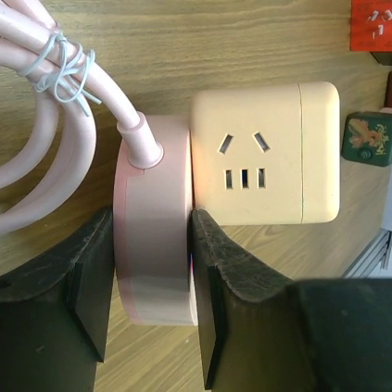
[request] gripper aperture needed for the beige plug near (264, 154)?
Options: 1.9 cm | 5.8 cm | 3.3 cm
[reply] 5.8 cm
